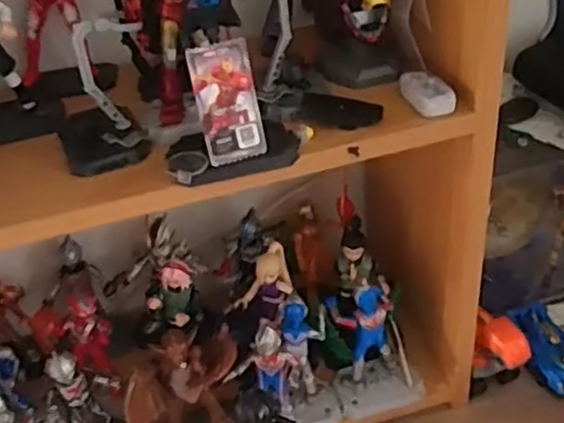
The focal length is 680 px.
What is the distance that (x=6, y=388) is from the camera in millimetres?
489

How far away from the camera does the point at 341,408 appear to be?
19.88 inches

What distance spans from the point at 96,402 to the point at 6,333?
11.0cm

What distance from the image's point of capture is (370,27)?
0.410 meters

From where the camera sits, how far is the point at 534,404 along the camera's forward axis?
52.5 cm

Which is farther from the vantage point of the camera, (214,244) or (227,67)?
(214,244)

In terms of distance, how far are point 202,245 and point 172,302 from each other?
7.0cm

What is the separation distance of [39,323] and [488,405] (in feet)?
1.127

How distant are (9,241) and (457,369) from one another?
1.073 ft

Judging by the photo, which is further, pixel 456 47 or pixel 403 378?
pixel 403 378

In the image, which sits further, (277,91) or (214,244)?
(214,244)

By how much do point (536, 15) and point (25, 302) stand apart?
48.2 centimetres

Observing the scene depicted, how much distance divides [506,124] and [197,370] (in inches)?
11.62

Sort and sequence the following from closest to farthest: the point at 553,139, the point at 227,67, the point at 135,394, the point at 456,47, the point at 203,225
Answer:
the point at 227,67
the point at 456,47
the point at 135,394
the point at 553,139
the point at 203,225

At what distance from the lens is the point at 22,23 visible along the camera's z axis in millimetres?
443

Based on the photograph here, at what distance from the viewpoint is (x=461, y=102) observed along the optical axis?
14.91 inches

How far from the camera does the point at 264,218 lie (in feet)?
1.887

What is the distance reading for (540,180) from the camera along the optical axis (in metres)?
0.628

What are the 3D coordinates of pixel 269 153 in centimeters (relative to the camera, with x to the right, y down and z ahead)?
(-0.6, -3.0, 35.6)

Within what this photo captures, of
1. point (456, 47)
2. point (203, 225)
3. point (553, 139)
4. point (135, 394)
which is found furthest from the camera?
point (203, 225)

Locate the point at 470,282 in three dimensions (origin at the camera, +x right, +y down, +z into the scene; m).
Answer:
(0.123, 0.047, 0.451)

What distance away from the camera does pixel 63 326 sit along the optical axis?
50.6 cm

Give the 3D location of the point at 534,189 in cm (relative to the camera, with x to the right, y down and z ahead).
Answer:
(23.0, -2.0, 62.9)
